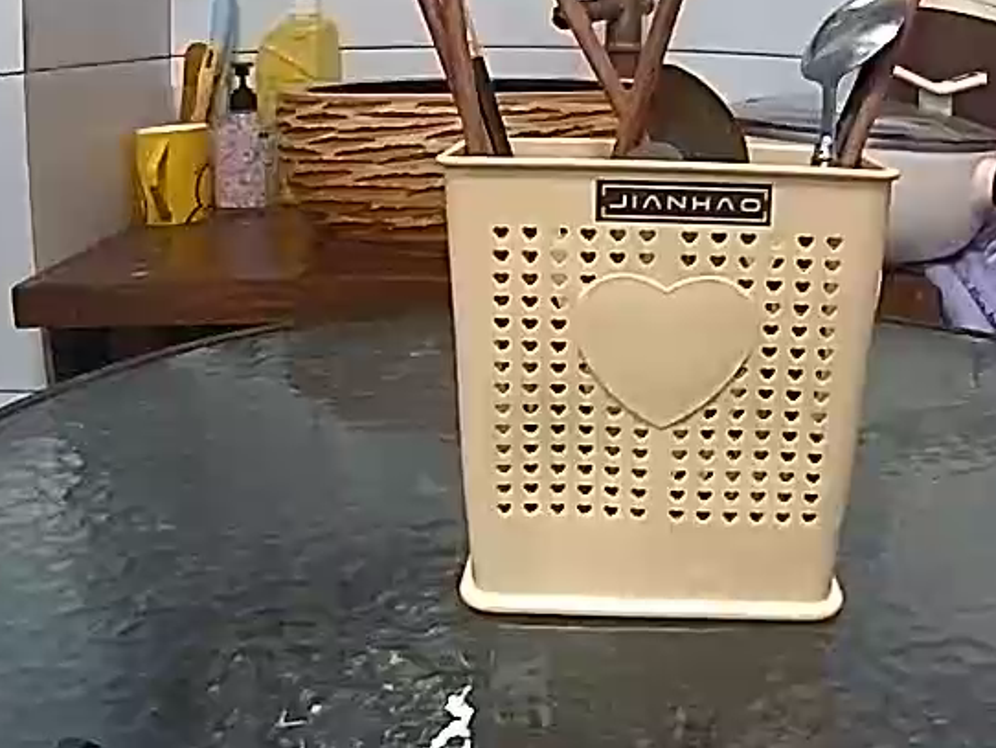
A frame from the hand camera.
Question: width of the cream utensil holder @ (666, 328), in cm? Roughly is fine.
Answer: 13

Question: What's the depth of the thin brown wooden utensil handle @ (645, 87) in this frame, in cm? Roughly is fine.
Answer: 36

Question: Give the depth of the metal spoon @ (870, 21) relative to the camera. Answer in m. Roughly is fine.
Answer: 0.38

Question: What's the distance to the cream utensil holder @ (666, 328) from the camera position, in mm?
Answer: 350

